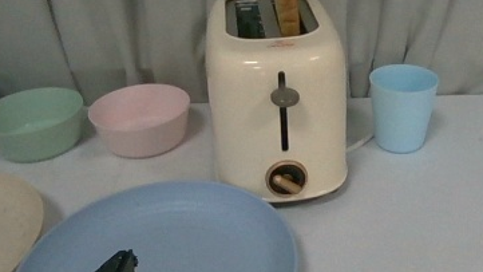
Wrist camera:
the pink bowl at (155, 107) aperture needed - 0.111m
